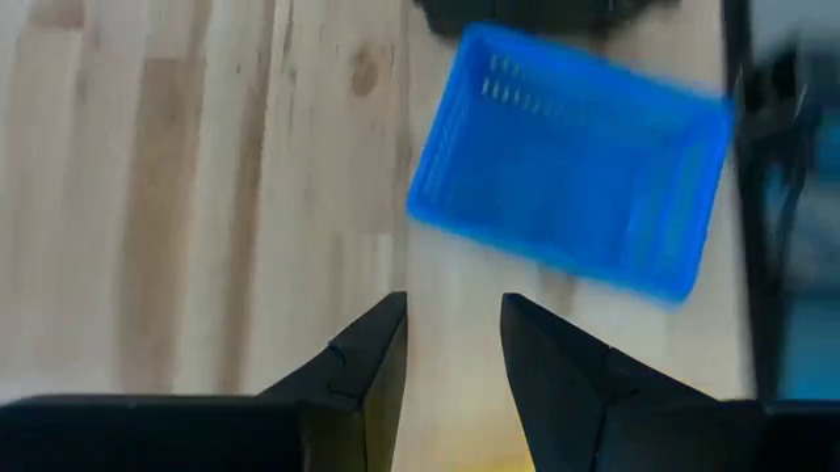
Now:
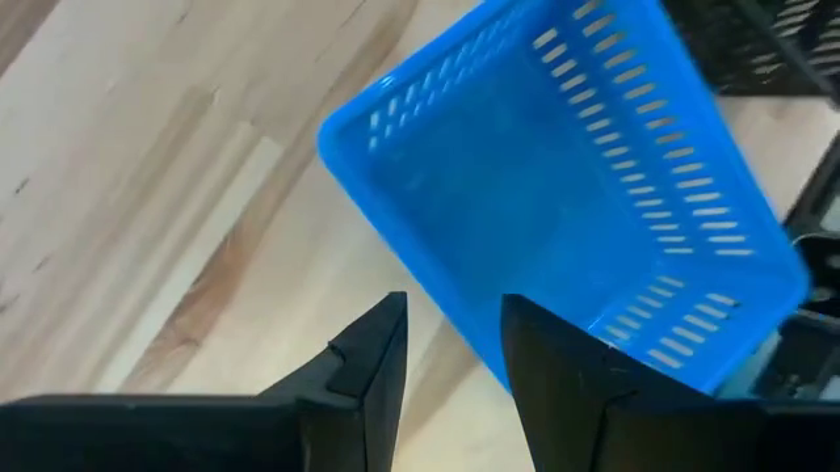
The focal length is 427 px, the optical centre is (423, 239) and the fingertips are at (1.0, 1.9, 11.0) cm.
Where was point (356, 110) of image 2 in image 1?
[422, 172]
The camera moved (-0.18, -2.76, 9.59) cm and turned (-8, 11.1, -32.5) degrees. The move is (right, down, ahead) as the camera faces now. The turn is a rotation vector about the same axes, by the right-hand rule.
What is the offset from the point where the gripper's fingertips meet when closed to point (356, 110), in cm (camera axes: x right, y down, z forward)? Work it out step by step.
Same point in image 1: (422, 172)
Lens distortion: too large to triangulate
Estimated depth ≈ 11.8 cm
Right of the camera = (x - centre x) × depth / focal length = (356 - 423) × 11.8 / 427 = -1.9 cm
Down from the camera = (y - centre y) × depth / focal length = (110 - 239) × 11.8 / 427 = -3.6 cm
Offset = (right, down, depth) - fingertips = (-1.9, -3.6, 11.8) - (1.0, 1.9, 11.0) = (-2.9, -5.5, 0.8) cm
Is that point where the fingertips would close? no
